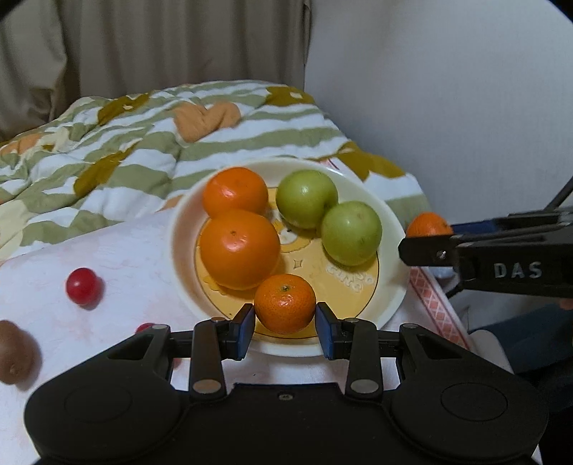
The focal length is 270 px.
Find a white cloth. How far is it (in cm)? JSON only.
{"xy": [136, 258], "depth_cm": 21.6}
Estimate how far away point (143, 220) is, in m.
0.252
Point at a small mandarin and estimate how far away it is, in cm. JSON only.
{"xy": [285, 308], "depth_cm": 14.0}
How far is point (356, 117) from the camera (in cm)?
88.1
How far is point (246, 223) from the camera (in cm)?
18.1
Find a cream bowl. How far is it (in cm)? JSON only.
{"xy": [390, 229], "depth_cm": 23.1}
